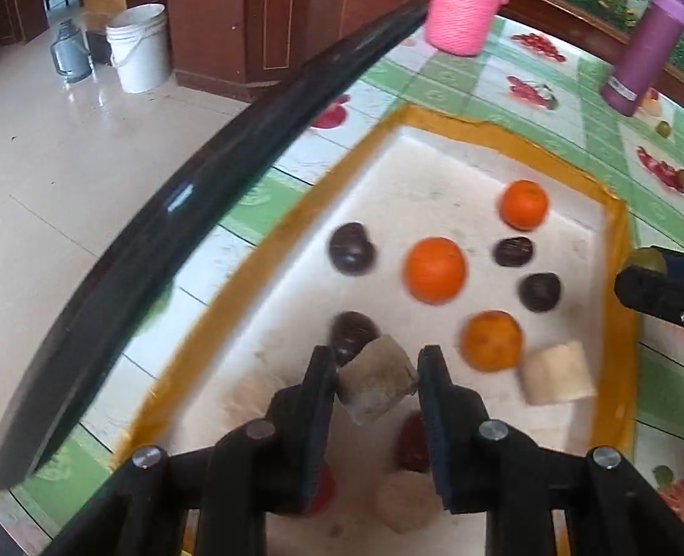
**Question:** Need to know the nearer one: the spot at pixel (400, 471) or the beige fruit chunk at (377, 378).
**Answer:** The beige fruit chunk at (377, 378).

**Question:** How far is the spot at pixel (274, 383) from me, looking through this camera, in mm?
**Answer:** About 145 millimetres.

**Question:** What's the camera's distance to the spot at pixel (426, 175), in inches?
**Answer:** About 10.1 inches.

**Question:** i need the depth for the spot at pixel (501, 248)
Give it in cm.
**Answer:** About 21.7 centimetres.

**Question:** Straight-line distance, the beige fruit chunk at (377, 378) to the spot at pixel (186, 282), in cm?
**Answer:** About 13.3 centimetres.

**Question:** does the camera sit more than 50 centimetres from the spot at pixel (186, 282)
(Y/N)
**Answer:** N.

